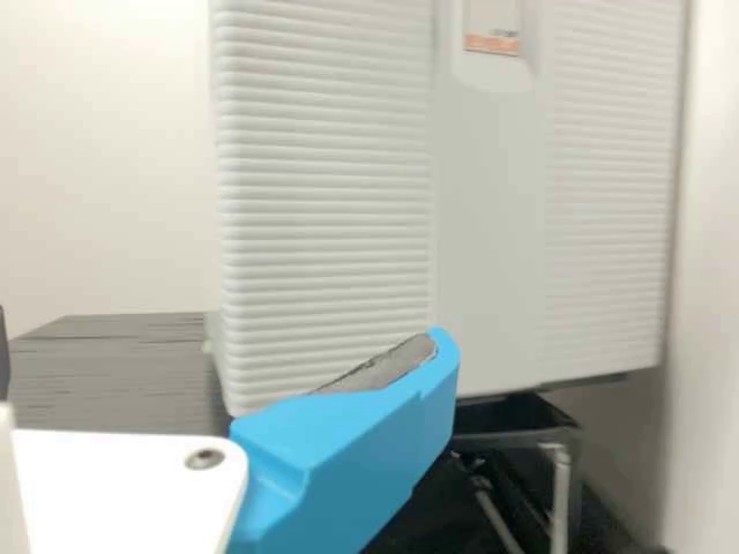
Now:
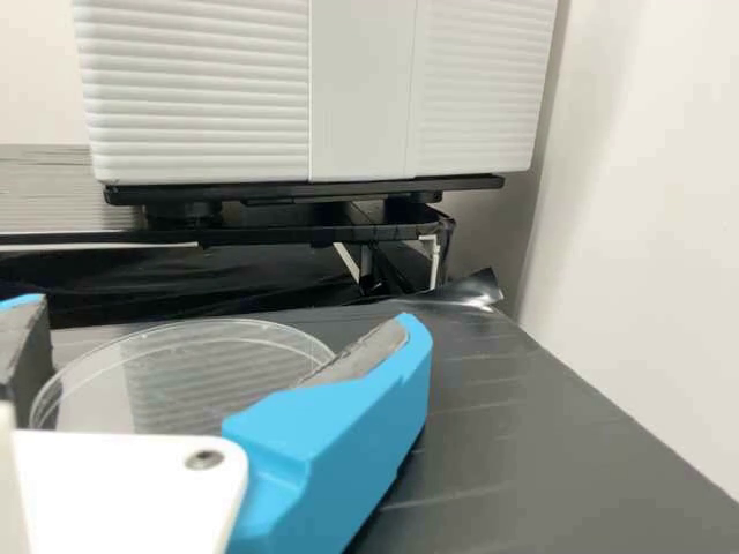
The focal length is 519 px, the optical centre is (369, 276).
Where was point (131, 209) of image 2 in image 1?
hidden
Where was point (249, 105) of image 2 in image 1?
[378, 334]
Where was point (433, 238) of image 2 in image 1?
[556, 446]
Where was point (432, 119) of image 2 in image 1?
[553, 330]
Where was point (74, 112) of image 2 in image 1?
[184, 282]
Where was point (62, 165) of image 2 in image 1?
[176, 343]
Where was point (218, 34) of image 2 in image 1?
[353, 276]
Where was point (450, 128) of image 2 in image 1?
[572, 337]
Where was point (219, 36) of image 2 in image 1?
[354, 278]
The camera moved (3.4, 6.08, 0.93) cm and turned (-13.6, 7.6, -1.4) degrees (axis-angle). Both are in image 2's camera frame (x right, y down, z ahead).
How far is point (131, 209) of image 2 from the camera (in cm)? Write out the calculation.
In image 1: hidden, so can't triangulate
Depth by eye ~ 43.5 cm
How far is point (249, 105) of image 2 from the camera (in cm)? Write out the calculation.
In image 1: (378, 334)
Lens distortion: small
Without the rotation = (378, 334) rotated by (13.6, -7.6, 1.4) degrees = (309, 209)
Shift in y = 209 - 105 = 104 px
Pixels from centre = 209 - 276 = -67 px
Depth = (focal length * move down - pixels from centre * move ahead) / shift = (519 * 6.08 - (-67) * 0.93) / 104 = (3155.52 - (-62.31)) / 104 = 3217.83 / 104 = 30.9 cm
